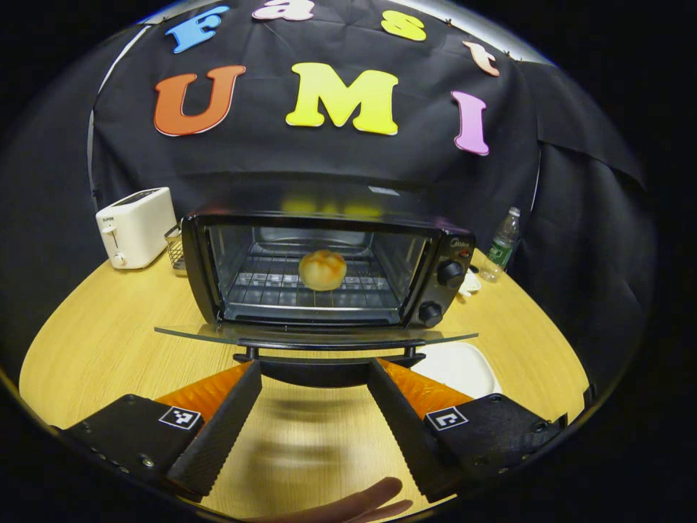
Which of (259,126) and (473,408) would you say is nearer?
(473,408)

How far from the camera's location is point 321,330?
265 mm

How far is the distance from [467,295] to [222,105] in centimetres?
82.0

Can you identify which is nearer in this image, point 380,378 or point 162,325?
point 380,378

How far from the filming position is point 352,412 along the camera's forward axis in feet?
0.643

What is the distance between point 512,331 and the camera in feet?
1.100

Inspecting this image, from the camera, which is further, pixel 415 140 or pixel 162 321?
pixel 415 140

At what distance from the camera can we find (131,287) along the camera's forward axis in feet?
0.959

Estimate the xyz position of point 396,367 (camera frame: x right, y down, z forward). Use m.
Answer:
(0.033, 0.075, 0.131)

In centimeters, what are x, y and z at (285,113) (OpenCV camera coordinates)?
(-15.7, -47.0, 50.6)

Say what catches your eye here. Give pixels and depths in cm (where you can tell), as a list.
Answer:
- round wooden table (97, 341)
- black electric oven (438, 250): 22.4 cm
- white plate (460, 363): 26.0 cm
- white toaster (136, 226): 30.9 cm
- golden bun (322, 269): 27.7 cm
- water bottle (502, 243)

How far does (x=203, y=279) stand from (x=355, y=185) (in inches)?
21.22

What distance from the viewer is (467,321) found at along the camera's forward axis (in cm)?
35.3

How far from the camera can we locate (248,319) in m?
0.255

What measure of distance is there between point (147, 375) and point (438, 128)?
0.950m

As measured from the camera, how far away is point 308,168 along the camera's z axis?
1.962 ft

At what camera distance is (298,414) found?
0.605ft

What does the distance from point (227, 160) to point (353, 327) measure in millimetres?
600
